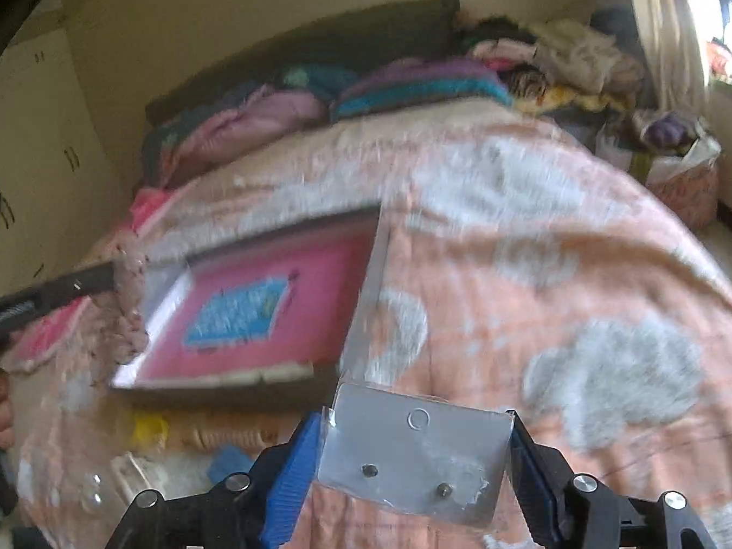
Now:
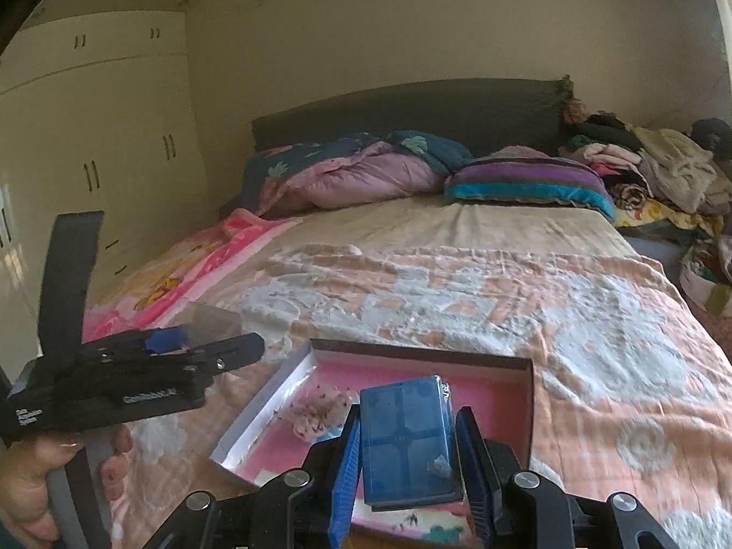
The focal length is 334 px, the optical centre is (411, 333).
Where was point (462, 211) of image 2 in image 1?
[348, 125]
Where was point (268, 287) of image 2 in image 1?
[164, 238]
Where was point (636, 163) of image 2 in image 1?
[532, 54]
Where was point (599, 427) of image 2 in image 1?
[468, 248]
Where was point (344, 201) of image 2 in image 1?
[236, 151]
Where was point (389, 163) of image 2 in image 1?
[274, 104]
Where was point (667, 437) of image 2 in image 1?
[560, 246]
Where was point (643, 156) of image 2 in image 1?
[538, 47]
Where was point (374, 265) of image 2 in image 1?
[254, 187]
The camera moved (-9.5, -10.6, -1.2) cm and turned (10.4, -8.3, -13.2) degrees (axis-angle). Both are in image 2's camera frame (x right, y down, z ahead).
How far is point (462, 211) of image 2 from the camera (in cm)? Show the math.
Match in image 1: (348, 125)
Lens distortion: too large to triangulate
Depth by eye ≈ 105.4 cm
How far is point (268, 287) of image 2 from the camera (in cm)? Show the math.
Match in image 1: (164, 238)
Lens distortion: too large to triangulate
Depth by eye ≈ 70.6 cm
